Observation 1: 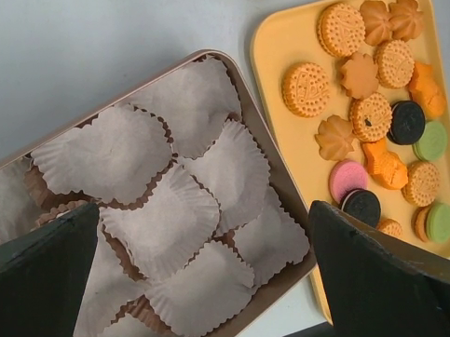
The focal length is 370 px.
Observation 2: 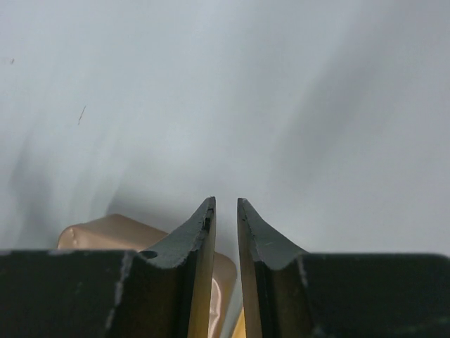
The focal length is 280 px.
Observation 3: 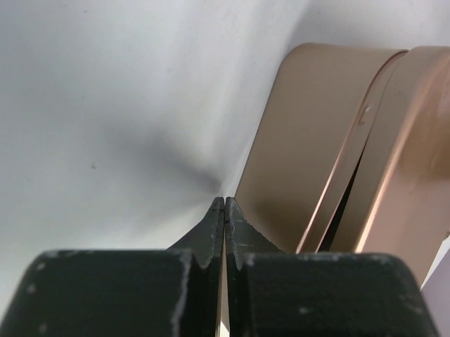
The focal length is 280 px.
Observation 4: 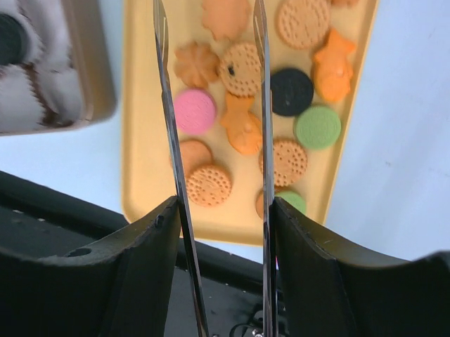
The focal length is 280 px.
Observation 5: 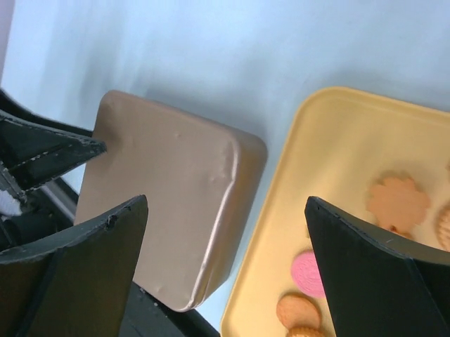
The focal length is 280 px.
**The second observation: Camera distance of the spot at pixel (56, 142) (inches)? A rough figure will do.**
roughly 14 inches

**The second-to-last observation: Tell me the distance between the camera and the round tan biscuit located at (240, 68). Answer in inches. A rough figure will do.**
roughly 10 inches

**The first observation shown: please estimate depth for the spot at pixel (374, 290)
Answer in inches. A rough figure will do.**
roughly 4 inches

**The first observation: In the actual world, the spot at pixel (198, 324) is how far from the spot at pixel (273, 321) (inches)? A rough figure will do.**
roughly 4 inches

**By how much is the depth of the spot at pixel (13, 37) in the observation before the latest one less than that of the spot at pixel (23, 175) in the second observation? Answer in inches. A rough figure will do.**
5 inches

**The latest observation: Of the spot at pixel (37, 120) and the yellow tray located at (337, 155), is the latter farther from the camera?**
no

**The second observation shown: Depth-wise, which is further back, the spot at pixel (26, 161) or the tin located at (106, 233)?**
the spot at pixel (26, 161)

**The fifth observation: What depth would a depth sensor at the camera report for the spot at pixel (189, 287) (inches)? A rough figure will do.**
roughly 10 inches

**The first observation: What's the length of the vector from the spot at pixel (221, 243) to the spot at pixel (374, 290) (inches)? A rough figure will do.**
roughly 7 inches

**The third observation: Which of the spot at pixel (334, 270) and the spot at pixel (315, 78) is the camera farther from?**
the spot at pixel (315, 78)

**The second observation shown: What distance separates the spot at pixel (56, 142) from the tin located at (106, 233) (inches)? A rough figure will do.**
roughly 7 inches

